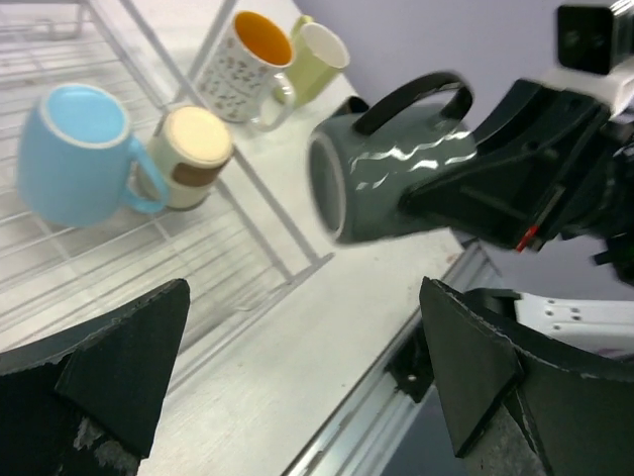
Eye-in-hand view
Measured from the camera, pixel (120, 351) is 9.9 centimeters away.
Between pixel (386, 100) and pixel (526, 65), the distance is 55.8 centimeters.
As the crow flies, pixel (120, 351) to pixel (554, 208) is 25.0 centimeters.
